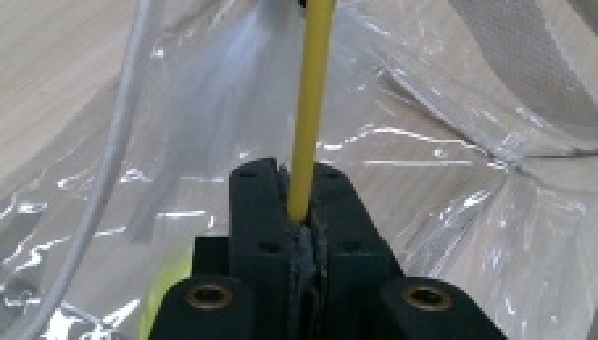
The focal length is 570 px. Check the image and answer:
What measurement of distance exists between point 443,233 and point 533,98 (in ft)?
0.467

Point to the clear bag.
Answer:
(72, 325)

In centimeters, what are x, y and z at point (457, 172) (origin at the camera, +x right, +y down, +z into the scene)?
(8.7, 0.2, 33.1)

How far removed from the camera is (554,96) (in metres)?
0.179

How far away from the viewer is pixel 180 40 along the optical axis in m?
0.339

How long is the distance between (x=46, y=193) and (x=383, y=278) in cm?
26.0

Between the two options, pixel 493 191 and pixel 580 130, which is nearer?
pixel 580 130

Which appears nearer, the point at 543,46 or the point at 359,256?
the point at 359,256

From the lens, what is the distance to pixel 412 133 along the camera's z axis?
337 millimetres

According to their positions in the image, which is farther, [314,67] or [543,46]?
[543,46]

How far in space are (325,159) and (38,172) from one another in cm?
16.0

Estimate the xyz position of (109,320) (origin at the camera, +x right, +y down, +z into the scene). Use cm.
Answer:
(-9.5, 7.5, 27.5)

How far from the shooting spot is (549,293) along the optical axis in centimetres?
31.1

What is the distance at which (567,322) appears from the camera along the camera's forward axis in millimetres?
306

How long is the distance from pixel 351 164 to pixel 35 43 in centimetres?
20.3

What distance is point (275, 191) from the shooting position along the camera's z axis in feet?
0.372

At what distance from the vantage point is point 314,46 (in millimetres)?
89

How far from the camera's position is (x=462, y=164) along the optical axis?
0.333m
